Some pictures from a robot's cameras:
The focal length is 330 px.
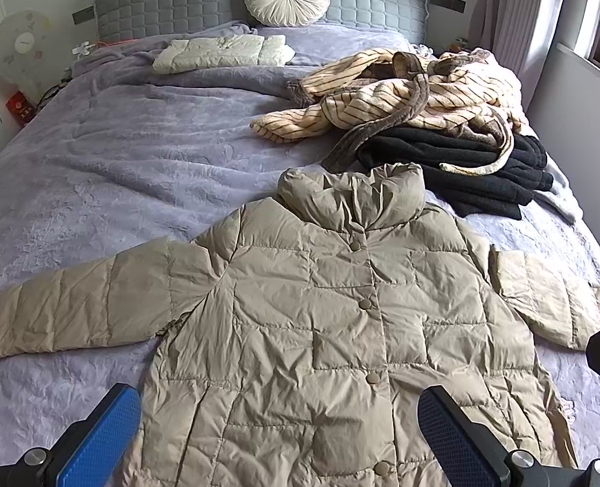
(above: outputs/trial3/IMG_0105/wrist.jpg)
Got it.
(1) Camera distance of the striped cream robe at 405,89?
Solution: About 21.5 in
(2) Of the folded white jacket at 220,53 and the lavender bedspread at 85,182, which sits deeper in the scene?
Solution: The folded white jacket
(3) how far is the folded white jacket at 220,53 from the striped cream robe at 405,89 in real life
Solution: About 26.9 in
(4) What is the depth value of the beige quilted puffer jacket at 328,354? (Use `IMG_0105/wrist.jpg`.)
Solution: About 12.8 in
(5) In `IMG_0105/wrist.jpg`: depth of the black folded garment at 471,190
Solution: About 21.3 in
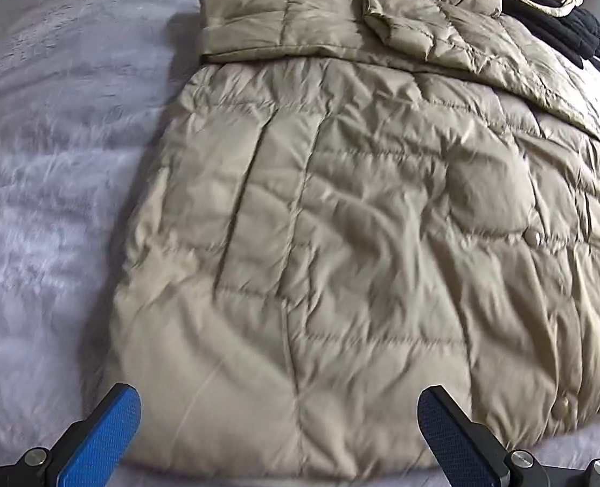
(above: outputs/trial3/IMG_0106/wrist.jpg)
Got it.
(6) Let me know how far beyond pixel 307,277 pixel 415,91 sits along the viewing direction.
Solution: About 2.7 in
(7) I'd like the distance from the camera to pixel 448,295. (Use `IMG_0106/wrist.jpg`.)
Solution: About 7.3 in
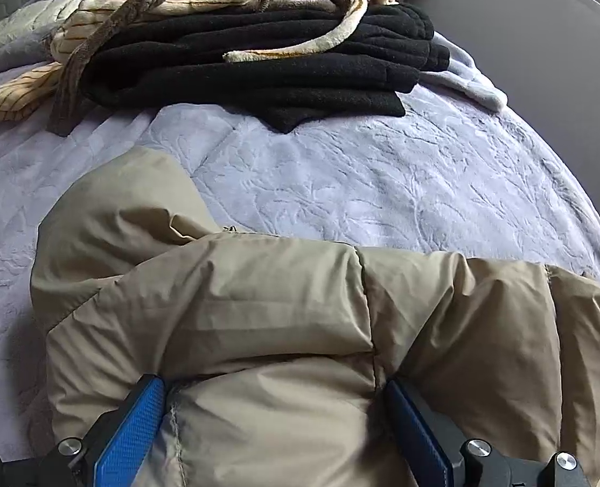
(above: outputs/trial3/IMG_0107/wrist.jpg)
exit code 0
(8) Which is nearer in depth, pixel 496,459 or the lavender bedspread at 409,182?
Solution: Pixel 496,459
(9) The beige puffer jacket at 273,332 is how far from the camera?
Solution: About 4.2 in
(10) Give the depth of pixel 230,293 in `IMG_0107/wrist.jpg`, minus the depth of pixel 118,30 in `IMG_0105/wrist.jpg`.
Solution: -46.9 in
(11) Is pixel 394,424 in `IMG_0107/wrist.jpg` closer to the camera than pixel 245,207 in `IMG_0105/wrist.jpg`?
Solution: Yes
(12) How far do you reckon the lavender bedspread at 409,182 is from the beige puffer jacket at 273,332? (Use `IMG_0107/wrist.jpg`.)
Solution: About 9.4 in
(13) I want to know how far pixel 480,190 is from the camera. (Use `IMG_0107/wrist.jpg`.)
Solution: About 12.0 in
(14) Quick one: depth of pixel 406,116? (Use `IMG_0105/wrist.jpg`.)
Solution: About 21.3 in
